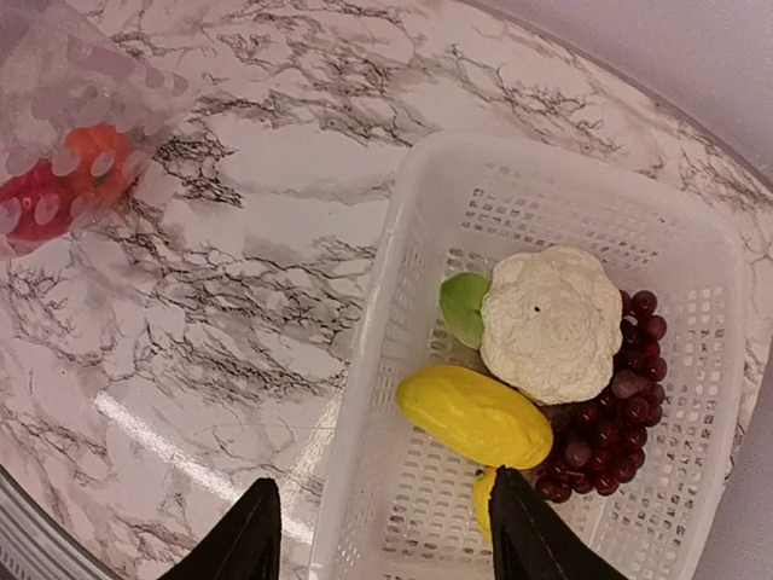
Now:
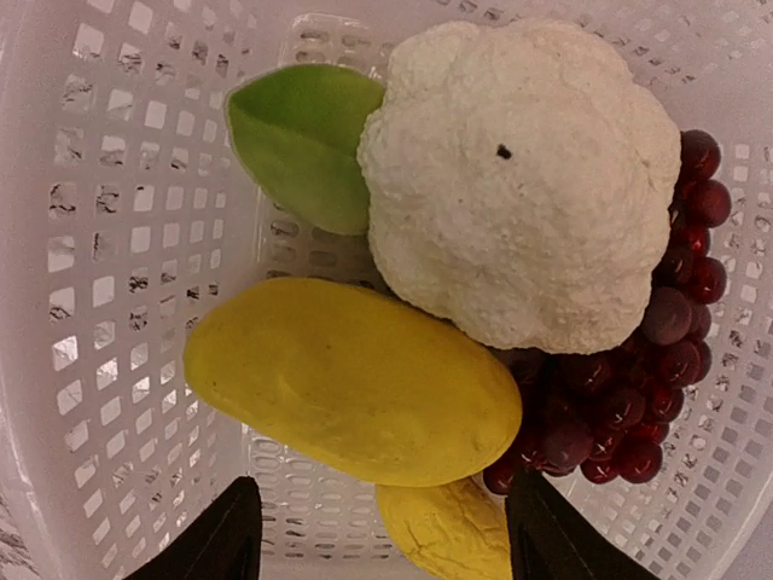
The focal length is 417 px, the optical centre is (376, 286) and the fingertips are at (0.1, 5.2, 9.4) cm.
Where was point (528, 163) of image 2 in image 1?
[546, 312]
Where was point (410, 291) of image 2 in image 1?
[500, 370]
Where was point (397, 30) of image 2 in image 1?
[495, 250]
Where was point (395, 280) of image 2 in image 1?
[493, 366]
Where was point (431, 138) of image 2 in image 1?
[510, 304]
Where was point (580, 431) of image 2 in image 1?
[583, 446]
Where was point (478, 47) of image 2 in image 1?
[530, 267]
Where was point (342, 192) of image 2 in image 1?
[472, 327]
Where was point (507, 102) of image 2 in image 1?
[539, 289]
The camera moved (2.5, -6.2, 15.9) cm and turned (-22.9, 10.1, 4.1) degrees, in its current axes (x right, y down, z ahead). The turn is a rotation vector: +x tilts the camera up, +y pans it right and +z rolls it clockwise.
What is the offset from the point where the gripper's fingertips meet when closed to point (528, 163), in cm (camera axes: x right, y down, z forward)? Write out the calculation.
Match in image 1: (546, 312)
Lens distortion: too large to triangulate
Depth by eye ≈ 8.9 cm
Right of the camera ≈ 3.5 cm
Down from the camera ≈ -2.8 cm
Offset = (right, down, depth) - fingertips = (3.5, -2.8, 8.9) - (0.1, 5.2, 9.4) = (3.4, -8.0, -0.5) cm
If I closed now, would that point be between the fingertips? no
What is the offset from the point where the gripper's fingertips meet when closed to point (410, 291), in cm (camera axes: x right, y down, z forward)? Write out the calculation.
Match in image 1: (500, 370)
Lens distortion: small
Without the rotation = (500, 370) rotated by (22.9, -10.1, -4.1) degrees = (422, 195)
Parallax in y = 195 - 291 = -96 px
Pixels from centre = 195 - 286 = -91 px
Depth = (focal length × move down - pixels from centre × move ahead) / parallax = (417 × (-6.2) - (-91) × 15.9) / (-96) = (-2585.4 - (-1446.9)) / (-96) = -1138.5 / (-96) = 11.9 cm
Right of the camera = (x - centre x) × depth / focal length = (410 - 376) × 11.9 / 417 = 1.0 cm
Down from the camera = (y - centre y) × depth / focal length = (291 - 286) × 11.9 / 417 = 0.1 cm
Offset = (right, down, depth) - fingertips = (1.0, 0.1, 11.9) - (0.1, 5.2, 9.4) = (0.9, -5.1, 2.5) cm
If I closed now, would that point be between the fingertips? no
